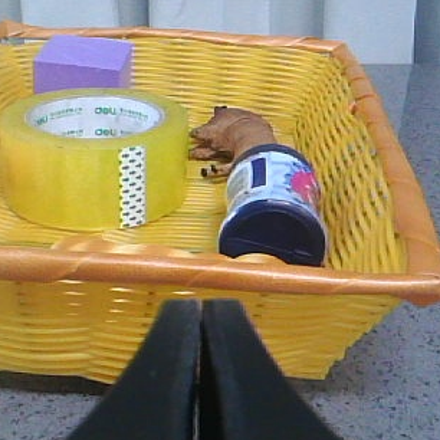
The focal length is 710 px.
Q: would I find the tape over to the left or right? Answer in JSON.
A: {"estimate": "left"}
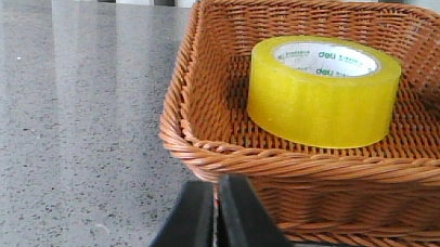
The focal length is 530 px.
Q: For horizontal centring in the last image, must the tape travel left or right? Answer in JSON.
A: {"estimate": "left"}
